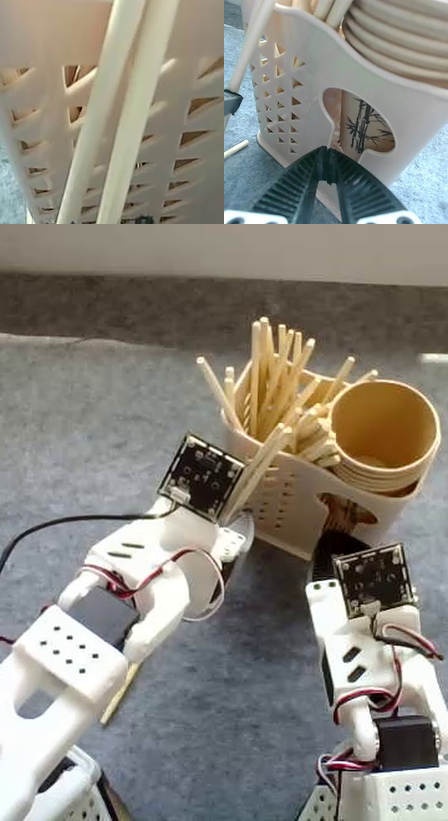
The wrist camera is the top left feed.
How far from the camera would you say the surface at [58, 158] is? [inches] About 5.8in
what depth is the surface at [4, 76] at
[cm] About 11.5cm
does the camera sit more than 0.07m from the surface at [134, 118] Yes
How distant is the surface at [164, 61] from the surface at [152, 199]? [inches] About 3.0in
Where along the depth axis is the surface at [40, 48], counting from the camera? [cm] About 10.5cm
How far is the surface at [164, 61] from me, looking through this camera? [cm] About 11.1cm
